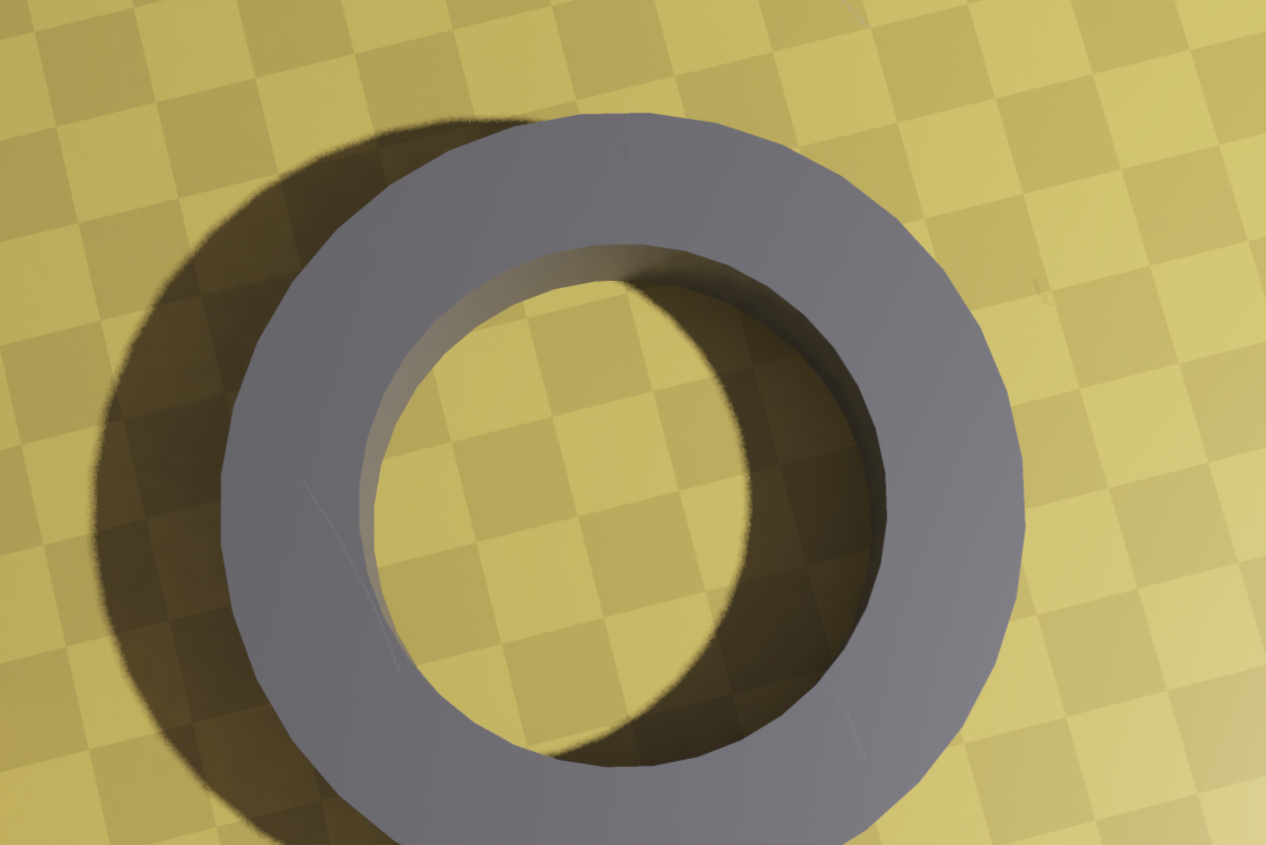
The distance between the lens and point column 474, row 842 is 374 millimeters.
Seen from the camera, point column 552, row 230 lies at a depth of 389 millimeters.
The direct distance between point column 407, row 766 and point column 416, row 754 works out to 2 millimeters.
